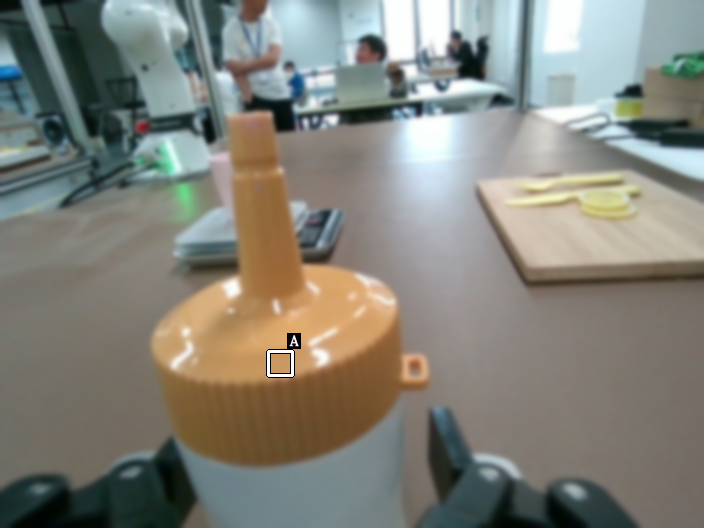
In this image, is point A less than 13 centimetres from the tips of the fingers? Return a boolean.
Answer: True
